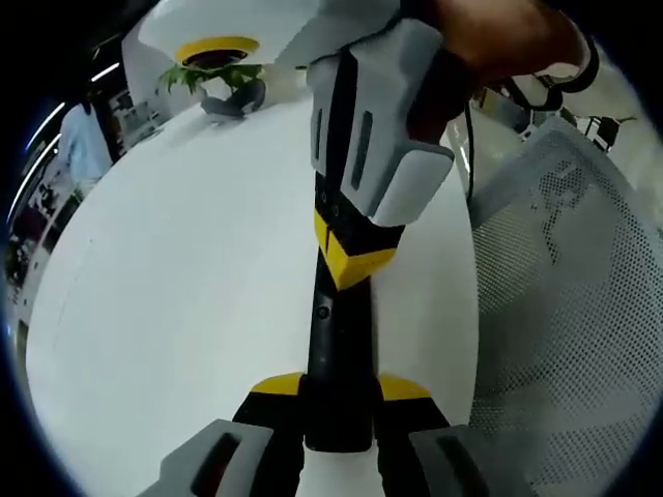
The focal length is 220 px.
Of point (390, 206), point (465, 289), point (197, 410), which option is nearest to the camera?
point (390, 206)

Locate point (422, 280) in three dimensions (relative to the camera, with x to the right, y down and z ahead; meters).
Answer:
(0.061, 0.011, 0.159)

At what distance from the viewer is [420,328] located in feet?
0.455

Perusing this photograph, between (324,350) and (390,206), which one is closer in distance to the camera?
(390,206)

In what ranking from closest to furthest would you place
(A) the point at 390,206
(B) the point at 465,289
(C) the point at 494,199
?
(A) the point at 390,206
(B) the point at 465,289
(C) the point at 494,199

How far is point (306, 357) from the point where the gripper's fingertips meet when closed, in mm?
23

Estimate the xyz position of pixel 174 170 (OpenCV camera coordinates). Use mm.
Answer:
(-296, -169, 276)

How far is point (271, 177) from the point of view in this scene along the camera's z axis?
0.767ft

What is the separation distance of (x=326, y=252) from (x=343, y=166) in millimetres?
48

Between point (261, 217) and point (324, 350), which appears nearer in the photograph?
point (324, 350)

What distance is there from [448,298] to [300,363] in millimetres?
114

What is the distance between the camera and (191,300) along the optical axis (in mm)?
150

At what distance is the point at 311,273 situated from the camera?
0.164 m

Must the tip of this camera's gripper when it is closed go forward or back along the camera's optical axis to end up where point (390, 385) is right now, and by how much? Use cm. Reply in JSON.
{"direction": "back", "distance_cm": 3.6}

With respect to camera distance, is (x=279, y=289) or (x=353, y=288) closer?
(x=353, y=288)

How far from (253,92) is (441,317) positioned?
605mm

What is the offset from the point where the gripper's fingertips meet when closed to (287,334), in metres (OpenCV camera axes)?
(-0.034, -0.004, 0.015)

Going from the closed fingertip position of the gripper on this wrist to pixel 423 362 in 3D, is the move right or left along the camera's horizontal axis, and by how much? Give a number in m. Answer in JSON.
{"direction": "right", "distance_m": 0.056}

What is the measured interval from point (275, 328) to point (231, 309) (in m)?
0.039

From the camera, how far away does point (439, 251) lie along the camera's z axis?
0.173 m

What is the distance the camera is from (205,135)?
354mm

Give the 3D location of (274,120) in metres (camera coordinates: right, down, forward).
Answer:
(-0.135, -0.289, 0.352)

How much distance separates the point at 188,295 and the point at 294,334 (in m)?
0.103

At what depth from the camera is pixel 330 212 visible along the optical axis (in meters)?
0.104

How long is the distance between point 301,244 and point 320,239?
0.060 metres

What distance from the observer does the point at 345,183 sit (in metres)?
0.078

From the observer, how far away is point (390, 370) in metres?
0.125
